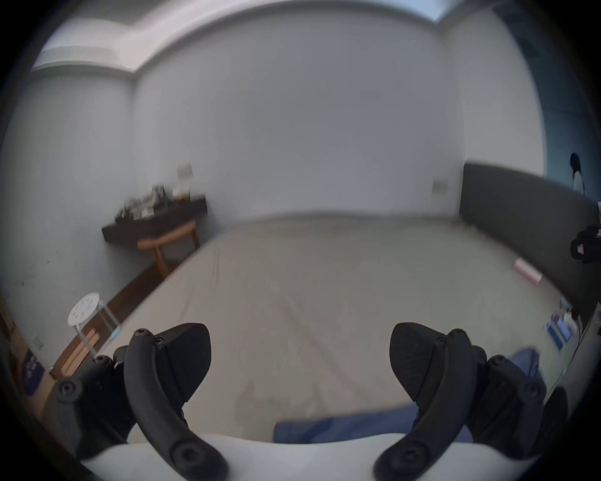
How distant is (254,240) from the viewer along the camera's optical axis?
1025 mm

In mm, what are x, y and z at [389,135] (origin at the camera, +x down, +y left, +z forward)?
(-787, -656, 1064)

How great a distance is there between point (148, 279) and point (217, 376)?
76.00 inches

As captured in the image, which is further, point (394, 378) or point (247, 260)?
point (247, 260)

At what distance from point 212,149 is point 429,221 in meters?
1.808

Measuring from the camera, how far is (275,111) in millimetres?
1068

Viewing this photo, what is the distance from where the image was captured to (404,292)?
529mm

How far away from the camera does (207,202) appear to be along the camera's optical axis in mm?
1400

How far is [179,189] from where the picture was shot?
120.8 centimetres

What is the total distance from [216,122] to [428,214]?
75.51 inches

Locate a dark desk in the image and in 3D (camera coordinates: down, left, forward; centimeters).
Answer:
[156, 220], at (-12.6, 90.0, 86.4)

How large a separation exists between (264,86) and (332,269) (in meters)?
1.360

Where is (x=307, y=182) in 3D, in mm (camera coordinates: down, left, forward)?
(-434, -53, 1275)

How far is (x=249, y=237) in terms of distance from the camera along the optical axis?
1.084 m

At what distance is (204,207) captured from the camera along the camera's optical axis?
4.535ft

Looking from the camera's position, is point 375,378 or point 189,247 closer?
point 375,378

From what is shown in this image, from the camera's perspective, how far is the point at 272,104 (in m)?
1.046

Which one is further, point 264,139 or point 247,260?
point 264,139

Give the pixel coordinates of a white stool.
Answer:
(84, 308)
